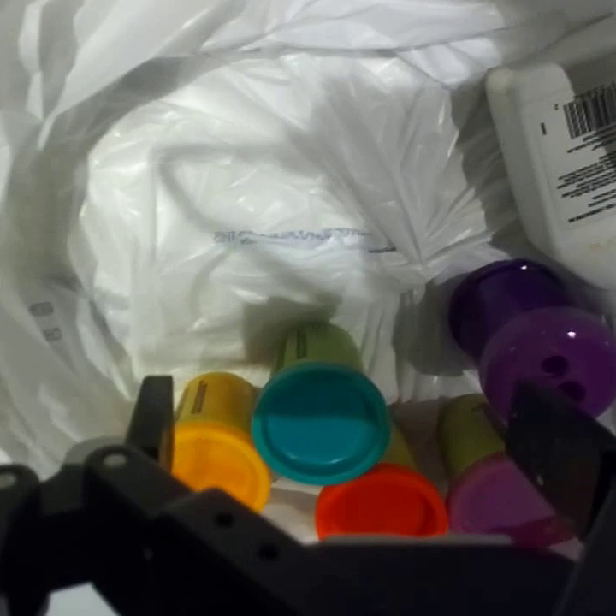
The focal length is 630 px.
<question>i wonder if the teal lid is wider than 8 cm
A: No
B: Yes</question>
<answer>A: No</answer>
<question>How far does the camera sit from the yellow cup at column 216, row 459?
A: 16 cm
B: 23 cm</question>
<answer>B: 23 cm</answer>
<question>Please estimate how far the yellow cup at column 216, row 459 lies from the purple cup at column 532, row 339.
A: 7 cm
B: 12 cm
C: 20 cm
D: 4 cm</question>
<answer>B: 12 cm</answer>
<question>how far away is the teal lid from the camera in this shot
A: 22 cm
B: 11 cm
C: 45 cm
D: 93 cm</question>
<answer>A: 22 cm</answer>
